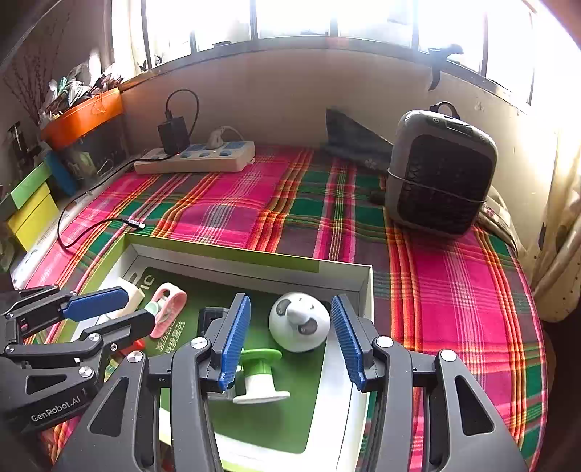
How far does the surface at (x=178, y=144) lie from the point of view of this shot?
34.8 cm
How much is the distance from the surface at (x=440, y=336) to the surface at (x=476, y=269)?
11.0 cm
Compare the surface at (x=275, y=74) with the surface at (x=168, y=250): which one is closer to the camera?
the surface at (x=168, y=250)
